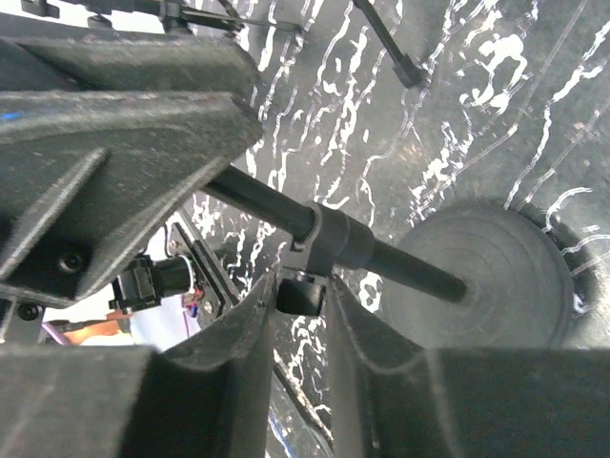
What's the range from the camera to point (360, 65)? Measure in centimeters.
30.5

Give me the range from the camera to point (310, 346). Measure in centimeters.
41.3

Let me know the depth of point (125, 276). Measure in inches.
20.7

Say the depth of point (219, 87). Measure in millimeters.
95

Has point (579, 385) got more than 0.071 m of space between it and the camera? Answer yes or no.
No.

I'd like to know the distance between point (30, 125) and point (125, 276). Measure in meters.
0.499

